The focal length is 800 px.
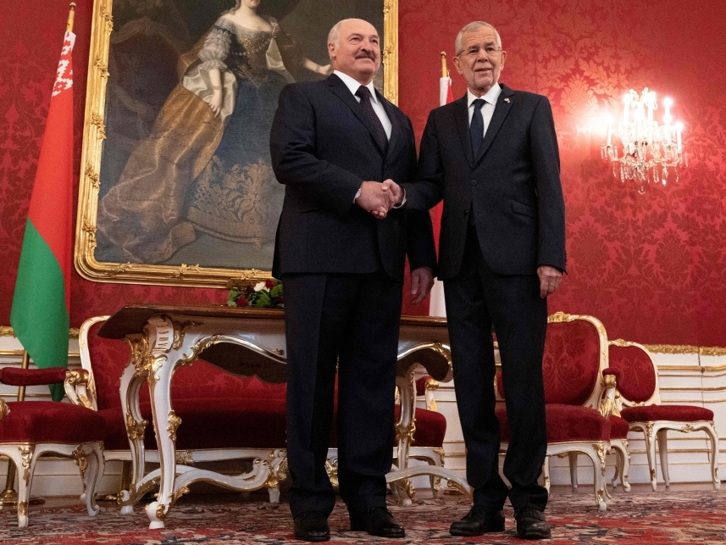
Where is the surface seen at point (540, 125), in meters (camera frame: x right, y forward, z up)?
(0.59, 2.67, 0.48)

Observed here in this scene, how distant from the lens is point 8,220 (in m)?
4.40

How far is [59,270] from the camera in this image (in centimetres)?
406

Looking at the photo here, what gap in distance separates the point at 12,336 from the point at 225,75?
195 centimetres

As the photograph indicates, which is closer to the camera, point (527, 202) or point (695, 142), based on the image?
point (527, 202)

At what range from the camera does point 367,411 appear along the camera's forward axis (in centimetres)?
255

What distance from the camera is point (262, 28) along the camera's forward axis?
4933 millimetres

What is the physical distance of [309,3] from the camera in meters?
5.05

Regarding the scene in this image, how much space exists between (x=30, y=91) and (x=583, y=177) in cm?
355

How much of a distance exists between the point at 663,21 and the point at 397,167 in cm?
404

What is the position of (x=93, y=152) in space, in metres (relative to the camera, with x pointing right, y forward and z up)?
(-1.54, 4.54, 0.69)

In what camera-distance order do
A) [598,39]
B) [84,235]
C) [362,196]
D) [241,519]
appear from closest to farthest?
[362,196]
[241,519]
[84,235]
[598,39]

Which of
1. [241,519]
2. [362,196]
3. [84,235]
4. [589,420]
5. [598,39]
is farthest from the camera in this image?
[598,39]

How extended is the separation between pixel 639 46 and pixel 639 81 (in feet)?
0.88

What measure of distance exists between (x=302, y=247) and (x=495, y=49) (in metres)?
0.94

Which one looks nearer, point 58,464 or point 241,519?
point 241,519

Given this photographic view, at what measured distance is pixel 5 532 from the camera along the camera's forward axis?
8.67 feet

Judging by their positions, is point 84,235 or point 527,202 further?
point 84,235

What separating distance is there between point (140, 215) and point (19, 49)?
1.18 metres

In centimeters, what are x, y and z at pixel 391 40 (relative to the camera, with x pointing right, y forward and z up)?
(18, 516, 149)

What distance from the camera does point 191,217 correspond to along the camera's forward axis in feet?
15.3

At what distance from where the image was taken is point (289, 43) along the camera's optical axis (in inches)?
195

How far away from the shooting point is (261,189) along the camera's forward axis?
482cm
